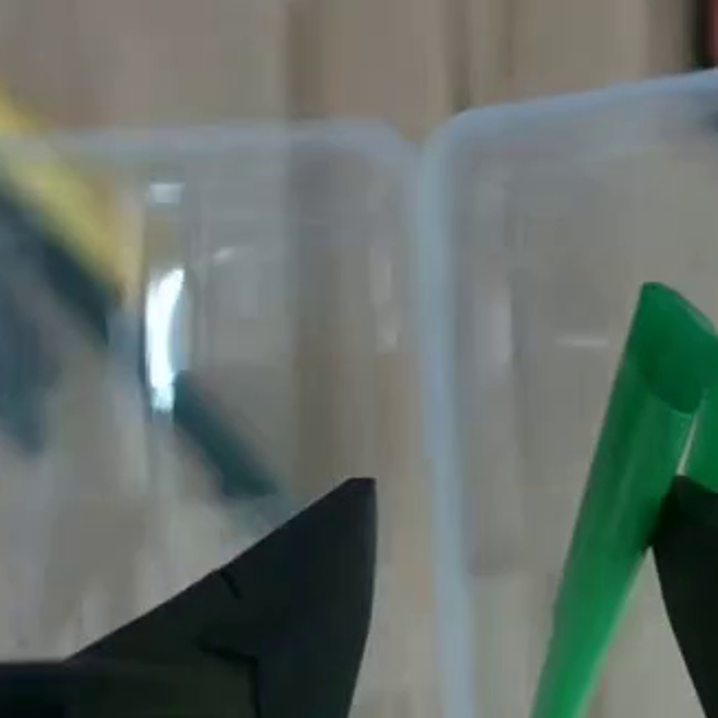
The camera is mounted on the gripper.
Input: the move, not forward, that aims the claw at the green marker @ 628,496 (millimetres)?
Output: Right by 14 millimetres / up by 4 millimetres.
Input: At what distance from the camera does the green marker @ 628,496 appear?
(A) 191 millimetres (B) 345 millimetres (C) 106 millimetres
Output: C
